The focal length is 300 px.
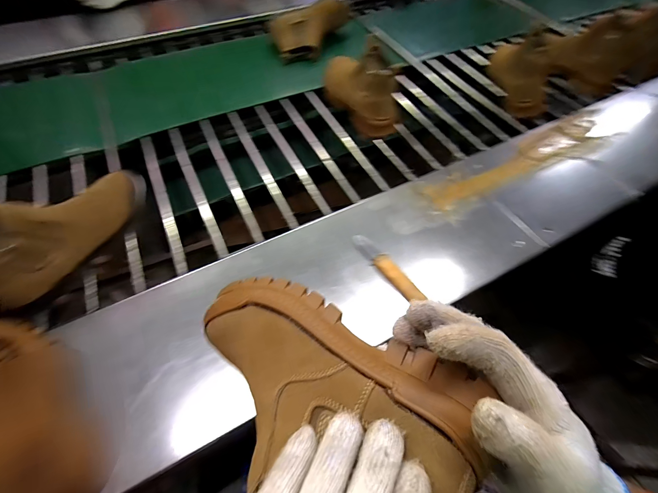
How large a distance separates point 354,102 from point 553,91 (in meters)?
0.595

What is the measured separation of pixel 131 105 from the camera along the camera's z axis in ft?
2.492

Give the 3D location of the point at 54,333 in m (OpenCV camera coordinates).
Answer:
(-0.381, 0.120, 0.415)

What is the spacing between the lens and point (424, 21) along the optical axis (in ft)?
3.819

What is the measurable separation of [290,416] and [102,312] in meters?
0.370

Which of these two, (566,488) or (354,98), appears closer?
(566,488)

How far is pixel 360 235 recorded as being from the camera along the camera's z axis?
1.673ft

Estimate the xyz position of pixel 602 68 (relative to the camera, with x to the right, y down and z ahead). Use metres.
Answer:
(0.712, -0.462, 0.781)

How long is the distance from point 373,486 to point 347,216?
40.5 centimetres

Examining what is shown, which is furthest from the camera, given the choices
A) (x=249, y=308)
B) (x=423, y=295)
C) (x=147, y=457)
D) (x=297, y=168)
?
(x=297, y=168)

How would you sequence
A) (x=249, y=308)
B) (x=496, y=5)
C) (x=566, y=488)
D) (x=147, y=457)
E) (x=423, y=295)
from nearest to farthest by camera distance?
1. (x=566, y=488)
2. (x=249, y=308)
3. (x=147, y=457)
4. (x=423, y=295)
5. (x=496, y=5)

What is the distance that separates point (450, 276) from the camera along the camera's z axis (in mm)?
473

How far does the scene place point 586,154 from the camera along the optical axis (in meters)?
0.631

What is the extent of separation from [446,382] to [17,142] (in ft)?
3.338

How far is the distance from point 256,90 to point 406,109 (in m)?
0.417

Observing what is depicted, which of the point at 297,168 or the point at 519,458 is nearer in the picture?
the point at 519,458

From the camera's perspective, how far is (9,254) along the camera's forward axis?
0.403 meters

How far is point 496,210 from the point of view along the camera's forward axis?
1.832ft

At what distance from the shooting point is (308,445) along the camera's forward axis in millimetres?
190

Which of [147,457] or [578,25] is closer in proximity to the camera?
[147,457]

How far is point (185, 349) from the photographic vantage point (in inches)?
16.61

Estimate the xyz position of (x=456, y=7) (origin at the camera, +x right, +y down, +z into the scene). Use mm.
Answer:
(506, -949, 1193)

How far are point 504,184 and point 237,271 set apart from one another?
55.2 centimetres
